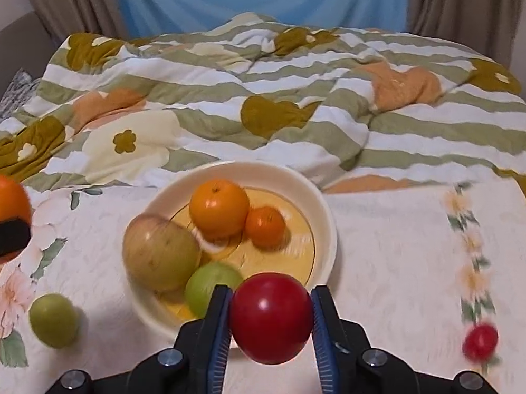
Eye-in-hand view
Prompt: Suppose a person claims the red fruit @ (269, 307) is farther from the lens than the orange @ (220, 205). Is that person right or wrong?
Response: Wrong.

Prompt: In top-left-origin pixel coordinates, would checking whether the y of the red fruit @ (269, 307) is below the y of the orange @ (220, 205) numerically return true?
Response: No.

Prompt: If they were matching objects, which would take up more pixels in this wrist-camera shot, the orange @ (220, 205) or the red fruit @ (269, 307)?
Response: The red fruit.

